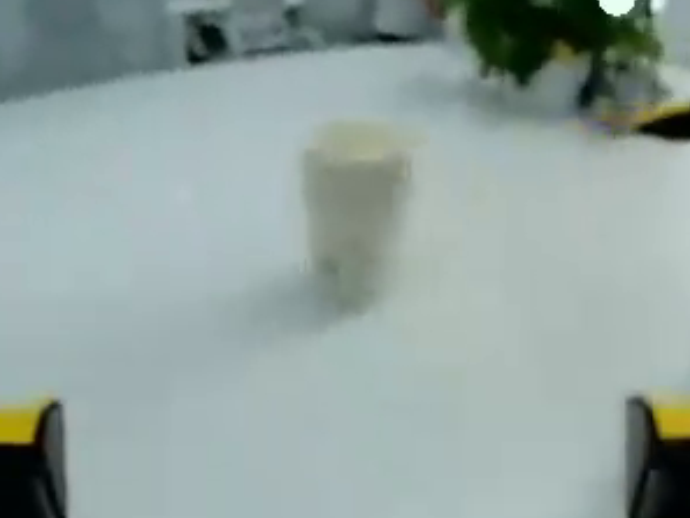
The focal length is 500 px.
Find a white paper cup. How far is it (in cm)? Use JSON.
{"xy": [356, 163], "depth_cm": 29.3}
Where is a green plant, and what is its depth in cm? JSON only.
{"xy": [530, 12], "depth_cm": 67.0}
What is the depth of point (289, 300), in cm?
34.4
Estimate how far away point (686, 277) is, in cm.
35.8
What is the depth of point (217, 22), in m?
2.687
